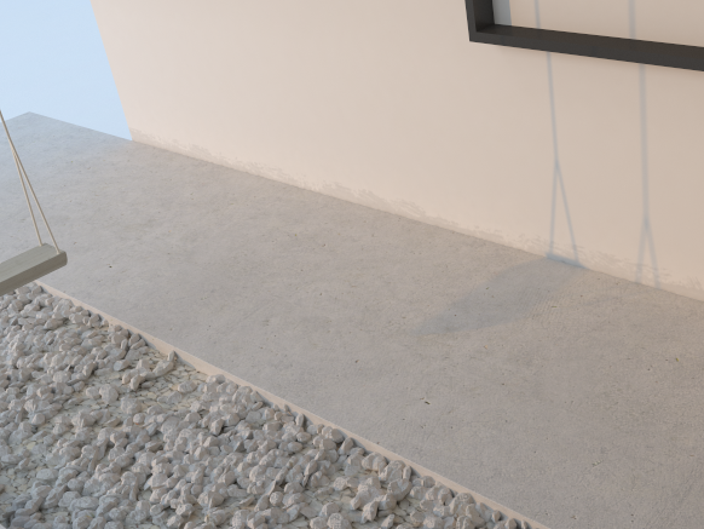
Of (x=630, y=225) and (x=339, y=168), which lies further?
(x=339, y=168)

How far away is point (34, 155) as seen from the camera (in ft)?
18.1

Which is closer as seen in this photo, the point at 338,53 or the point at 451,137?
the point at 451,137

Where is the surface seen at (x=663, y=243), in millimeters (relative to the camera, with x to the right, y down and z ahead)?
(951, -64, 3233)

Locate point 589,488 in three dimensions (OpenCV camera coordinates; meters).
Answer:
(0.58, 0.54, 2.53)

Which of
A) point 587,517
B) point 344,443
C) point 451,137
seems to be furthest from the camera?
point 451,137

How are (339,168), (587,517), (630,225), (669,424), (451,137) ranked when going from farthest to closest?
1. (339,168)
2. (451,137)
3. (630,225)
4. (669,424)
5. (587,517)

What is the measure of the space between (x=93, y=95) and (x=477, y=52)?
5.96 meters

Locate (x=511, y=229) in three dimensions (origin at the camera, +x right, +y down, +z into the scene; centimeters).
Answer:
(55, -12, 371)

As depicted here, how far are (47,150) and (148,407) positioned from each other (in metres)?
2.59

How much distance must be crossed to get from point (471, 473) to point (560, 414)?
0.33 metres

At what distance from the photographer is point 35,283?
420 centimetres

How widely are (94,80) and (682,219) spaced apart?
699 cm

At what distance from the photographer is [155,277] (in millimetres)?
4021

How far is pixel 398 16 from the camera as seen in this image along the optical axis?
12.1ft

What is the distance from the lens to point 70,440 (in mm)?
3239

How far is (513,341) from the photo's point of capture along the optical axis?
10.5 ft

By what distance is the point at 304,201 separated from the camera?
14.5 feet

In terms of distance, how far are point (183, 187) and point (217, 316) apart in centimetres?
127

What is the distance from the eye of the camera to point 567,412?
2.83 meters

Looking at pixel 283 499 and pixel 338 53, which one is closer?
pixel 283 499

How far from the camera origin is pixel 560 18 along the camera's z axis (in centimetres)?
316

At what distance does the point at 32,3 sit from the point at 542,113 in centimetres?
1031
